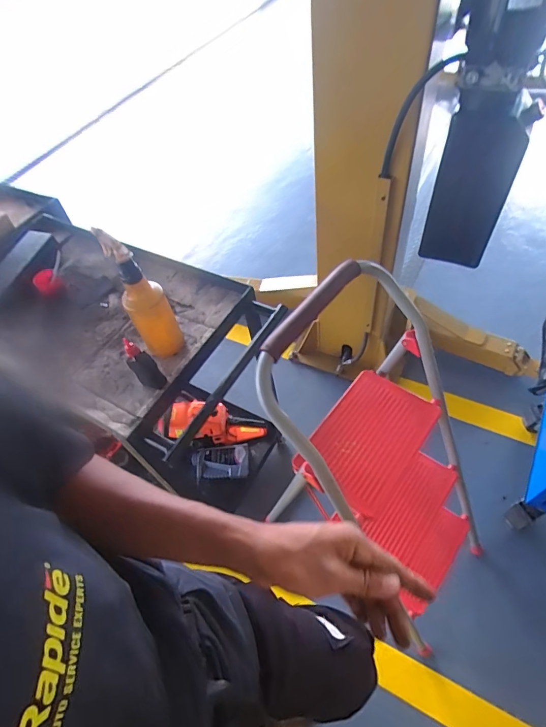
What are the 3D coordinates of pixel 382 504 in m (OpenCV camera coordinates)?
(0.212, 0.275, 0.791)

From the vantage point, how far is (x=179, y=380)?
84.7 cm

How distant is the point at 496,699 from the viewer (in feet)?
3.85

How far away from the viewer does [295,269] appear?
231.3cm

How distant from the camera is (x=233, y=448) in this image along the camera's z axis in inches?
59.13

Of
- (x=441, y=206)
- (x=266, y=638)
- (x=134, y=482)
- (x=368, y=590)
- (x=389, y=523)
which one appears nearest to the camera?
(x=368, y=590)

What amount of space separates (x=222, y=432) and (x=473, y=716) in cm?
109.8

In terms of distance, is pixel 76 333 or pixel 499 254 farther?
pixel 499 254

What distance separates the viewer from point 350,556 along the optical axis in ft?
1.21

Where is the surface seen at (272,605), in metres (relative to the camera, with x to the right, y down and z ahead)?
(0.000, 0.349, 0.586)

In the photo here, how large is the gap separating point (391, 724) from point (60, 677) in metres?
1.29

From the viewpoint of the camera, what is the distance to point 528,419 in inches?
60.19

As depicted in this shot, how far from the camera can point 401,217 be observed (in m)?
1.24

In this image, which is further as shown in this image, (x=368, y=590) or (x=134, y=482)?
(x=134, y=482)

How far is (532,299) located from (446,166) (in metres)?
1.25

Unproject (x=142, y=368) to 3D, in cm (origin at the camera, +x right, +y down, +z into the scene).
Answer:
(-26.7, 1.0, 83.1)

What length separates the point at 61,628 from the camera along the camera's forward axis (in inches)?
8.84

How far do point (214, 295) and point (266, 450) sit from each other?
0.74 m

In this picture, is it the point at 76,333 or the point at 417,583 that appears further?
the point at 76,333

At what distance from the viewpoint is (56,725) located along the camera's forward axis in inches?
8.25

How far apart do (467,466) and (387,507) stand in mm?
851

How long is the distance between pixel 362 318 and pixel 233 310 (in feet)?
2.83

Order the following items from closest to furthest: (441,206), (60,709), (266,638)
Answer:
1. (60,709)
2. (266,638)
3. (441,206)
